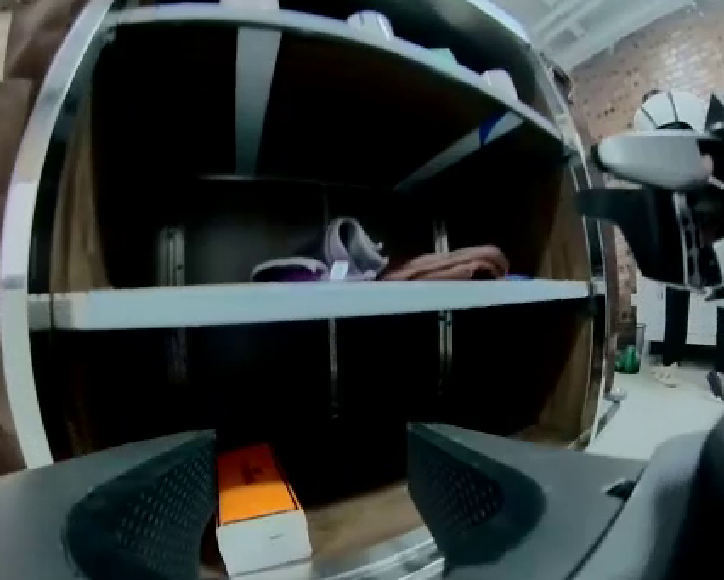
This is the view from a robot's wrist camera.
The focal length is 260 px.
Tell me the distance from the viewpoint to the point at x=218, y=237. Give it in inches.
20 inches
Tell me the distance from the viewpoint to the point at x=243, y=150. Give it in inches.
17 inches
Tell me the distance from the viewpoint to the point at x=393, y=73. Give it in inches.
11 inches
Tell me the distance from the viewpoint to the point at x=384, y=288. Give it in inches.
8 inches
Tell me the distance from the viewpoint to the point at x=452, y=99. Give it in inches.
14 inches
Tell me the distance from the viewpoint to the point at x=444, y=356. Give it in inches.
29 inches
